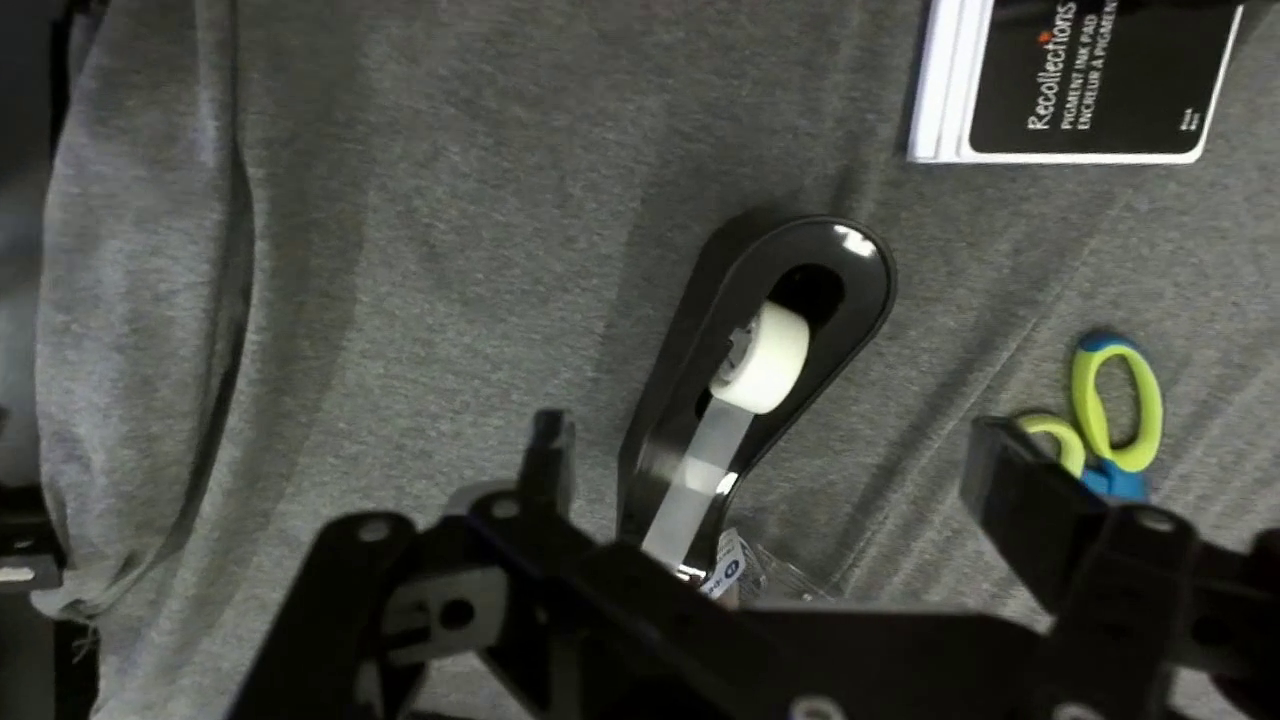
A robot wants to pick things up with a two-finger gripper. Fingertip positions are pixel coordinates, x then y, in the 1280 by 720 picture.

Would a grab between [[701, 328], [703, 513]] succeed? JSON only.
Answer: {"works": false, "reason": "too_narrow"}

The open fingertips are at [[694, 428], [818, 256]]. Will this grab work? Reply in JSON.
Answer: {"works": false, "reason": "too_narrow"}

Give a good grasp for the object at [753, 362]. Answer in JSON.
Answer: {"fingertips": [[646, 339], [815, 412]]}

